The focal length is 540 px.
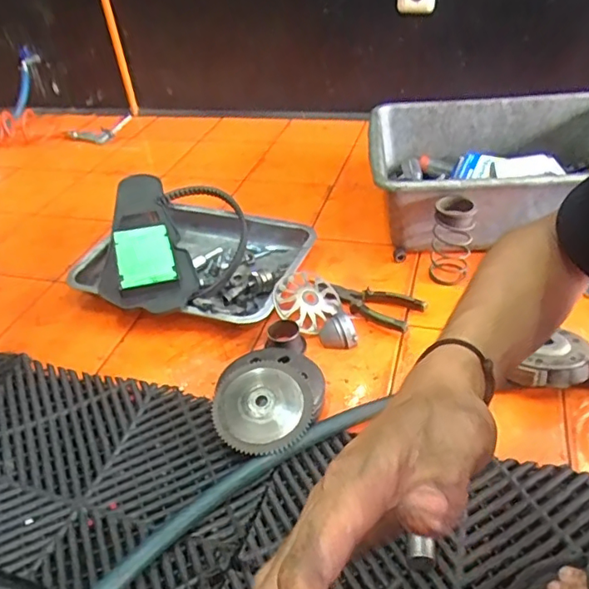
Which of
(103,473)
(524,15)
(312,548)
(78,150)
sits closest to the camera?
(312,548)

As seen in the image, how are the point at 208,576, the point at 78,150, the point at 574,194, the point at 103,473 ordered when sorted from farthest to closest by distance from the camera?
the point at 78,150, the point at 103,473, the point at 208,576, the point at 574,194

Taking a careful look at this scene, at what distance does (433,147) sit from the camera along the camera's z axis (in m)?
1.039

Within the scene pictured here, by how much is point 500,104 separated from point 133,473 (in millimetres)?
863

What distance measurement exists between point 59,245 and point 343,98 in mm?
728

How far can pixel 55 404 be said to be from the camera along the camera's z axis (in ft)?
2.297

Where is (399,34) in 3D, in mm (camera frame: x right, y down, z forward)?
(235, -582, 1206)

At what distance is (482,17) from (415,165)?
0.394 m

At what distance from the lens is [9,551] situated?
55.1cm

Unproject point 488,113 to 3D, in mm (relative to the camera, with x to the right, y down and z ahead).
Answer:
(355, -331, 986)

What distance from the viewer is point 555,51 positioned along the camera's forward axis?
44.73 inches

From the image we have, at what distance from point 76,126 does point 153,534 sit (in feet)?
3.962

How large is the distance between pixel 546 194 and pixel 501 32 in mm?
563

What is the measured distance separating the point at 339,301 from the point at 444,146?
44.4 cm

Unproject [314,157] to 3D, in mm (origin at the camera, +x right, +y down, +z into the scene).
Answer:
(43, -301, 1184)

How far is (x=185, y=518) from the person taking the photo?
1.800 ft

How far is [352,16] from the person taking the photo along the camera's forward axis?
3.854 ft

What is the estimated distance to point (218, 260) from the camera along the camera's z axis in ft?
2.994

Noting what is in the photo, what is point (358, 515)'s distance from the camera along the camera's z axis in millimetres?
207

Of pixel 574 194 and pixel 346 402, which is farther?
pixel 346 402

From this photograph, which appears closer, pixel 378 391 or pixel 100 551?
pixel 100 551

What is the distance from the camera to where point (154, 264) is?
79.4 centimetres

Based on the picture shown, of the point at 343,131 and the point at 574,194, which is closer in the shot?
the point at 574,194
